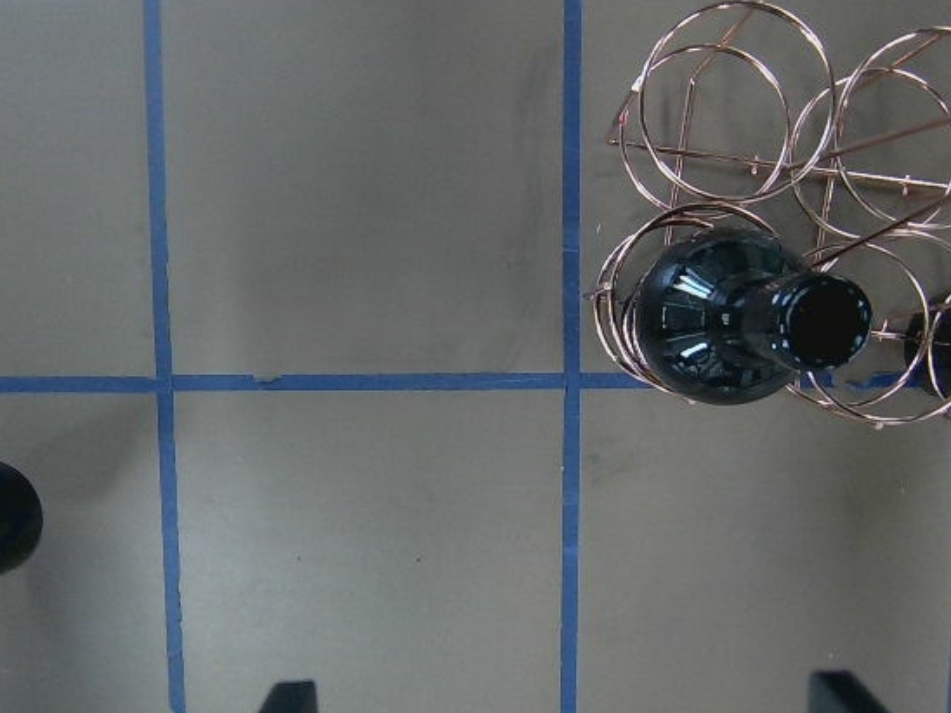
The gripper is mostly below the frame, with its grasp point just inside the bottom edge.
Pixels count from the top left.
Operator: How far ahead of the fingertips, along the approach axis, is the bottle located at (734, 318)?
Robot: about 0.120 m
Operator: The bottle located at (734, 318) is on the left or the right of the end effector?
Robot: right
